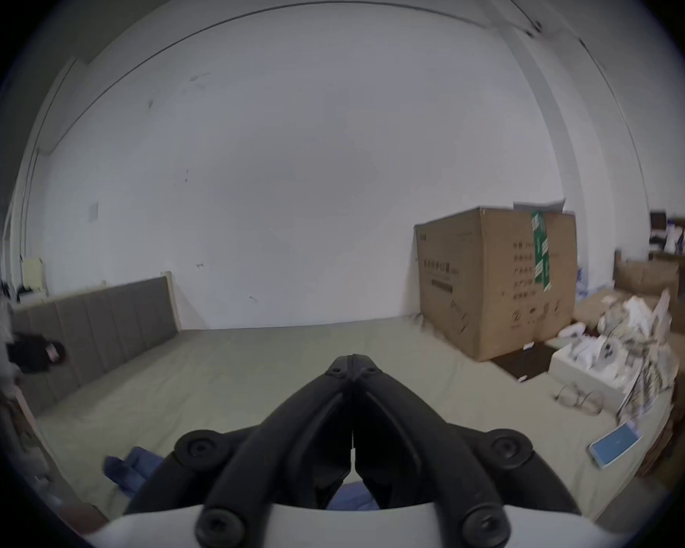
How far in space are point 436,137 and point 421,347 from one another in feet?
3.83

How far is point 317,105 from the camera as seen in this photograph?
3.421 ft

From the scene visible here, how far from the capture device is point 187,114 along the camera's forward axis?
1.01 meters

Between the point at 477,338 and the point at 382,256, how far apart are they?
669 millimetres

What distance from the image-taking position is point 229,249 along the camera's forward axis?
3.710 feet

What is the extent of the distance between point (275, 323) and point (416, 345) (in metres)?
0.76

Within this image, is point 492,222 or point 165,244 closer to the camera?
point 492,222

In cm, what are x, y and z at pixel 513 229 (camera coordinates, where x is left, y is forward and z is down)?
(-52.4, 53.1, -13.2)

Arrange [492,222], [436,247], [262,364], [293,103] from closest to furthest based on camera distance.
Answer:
[492,222]
[262,364]
[436,247]
[293,103]

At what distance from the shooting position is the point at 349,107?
104.8 cm

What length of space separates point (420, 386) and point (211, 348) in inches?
35.46

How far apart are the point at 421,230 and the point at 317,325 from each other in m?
0.73

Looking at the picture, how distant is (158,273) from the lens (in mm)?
1135

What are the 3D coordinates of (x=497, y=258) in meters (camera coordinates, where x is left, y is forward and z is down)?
(-0.454, 0.543, -0.044)

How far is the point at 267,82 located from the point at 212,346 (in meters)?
1.59

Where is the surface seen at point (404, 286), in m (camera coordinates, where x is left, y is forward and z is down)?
(-0.338, 1.172, 0.067)

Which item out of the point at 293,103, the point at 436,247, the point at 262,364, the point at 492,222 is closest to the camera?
the point at 492,222

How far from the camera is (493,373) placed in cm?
49.9

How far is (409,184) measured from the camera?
1.11 meters

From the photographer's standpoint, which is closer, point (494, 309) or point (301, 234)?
point (494, 309)

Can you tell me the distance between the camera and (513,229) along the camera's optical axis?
531mm

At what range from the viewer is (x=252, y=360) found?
76.9 centimetres
